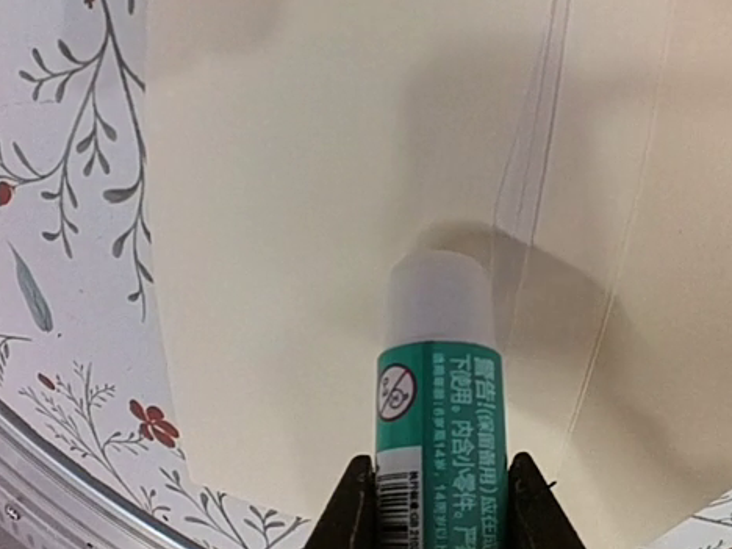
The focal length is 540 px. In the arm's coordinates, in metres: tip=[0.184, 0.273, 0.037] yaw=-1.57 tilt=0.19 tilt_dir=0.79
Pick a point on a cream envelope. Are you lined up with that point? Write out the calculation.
Cream envelope: pixel (351, 108)
Where the gripper would land: (458, 385)
Gap right in the image ≈ -0.020 m
Gap up in the image ≈ 0.065 m
Image right, in the arm's axes = (cos(yaw), sin(yaw)) = (cos(-1.57), sin(-1.57)) = (0.001, -1.000)
Image up, in the arm's axes = (-sin(yaw), cos(yaw)) = (1.000, 0.001)
Move = gap right · image right + gap up · image up = -0.020 · (0.001, -1.000) + 0.065 · (1.000, 0.001) = (0.065, 0.020) m
Goal = tip + move = (0.184, 0.273) + (0.065, 0.020) = (0.249, 0.293) m
Length of the move = √(0.065² + 0.020²) = 0.068 m
Lined up (within 0.02 m)? 0.068 ≥ 0.02, so no
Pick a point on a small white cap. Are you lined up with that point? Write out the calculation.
Small white cap: pixel (438, 288)
Where the gripper would land: (458, 385)
Gap right in the image ≈ -0.001 m
Gap up in the image ≈ 0.036 m
Image right, in the arm's axes = (cos(yaw), sin(yaw)) = (cos(-1.57), sin(-1.57)) = (0.001, -1.000)
Image up, in the arm's axes = (-sin(yaw), cos(yaw)) = (1.000, 0.001)
Move = gap right · image right + gap up · image up = -0.001 · (0.001, -1.000) + 0.036 · (1.000, 0.001) = (0.036, 0.001) m
Goal = tip + move = (0.184, 0.273) + (0.036, 0.001) = (0.220, 0.274) m
Length of the move = √(0.036² + 0.001²) = 0.036 m
Lined up (within 0.02 m)? 0.036 ≥ 0.02, so no
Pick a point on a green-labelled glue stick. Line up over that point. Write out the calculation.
Green-labelled glue stick: pixel (441, 418)
Where the gripper would land: (458, 385)
Gap right in the image ≈ 0.002 m
Gap up in the image ≈ 0.022 m (measured parallel to the ground, though from here the point appears below the landing spot)
Image right, in the arm's axes = (cos(yaw), sin(yaw)) = (cos(-1.57), sin(-1.57)) = (0.001, -1.000)
Image up, in the arm's axes = (-sin(yaw), cos(yaw)) = (1.000, 0.001)
Move = gap right · image right + gap up · image up = 0.002 · (0.001, -1.000) + 0.022 · (1.000, 0.001) = (0.022, -0.002) m
Goal = tip + move = (0.184, 0.273) + (0.022, -0.002) = (0.206, 0.271) m
Length of the move = √(0.022² + (-0.002)²) = 0.022 m
Already lined up (within 0.02 m)? 0.022 ≥ 0.02, so no
